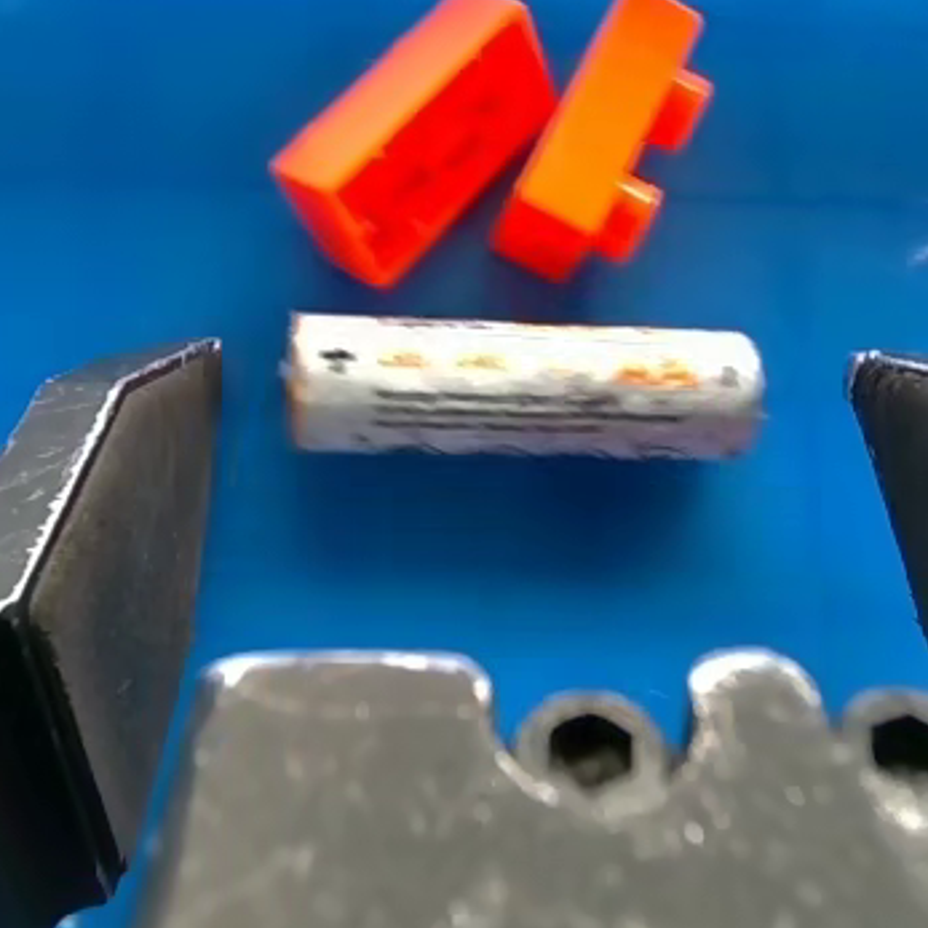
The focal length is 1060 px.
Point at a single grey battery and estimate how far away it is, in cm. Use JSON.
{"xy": [522, 386], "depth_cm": 12.4}
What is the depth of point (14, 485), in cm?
6.8
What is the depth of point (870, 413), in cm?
10.5
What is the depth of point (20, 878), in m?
0.062
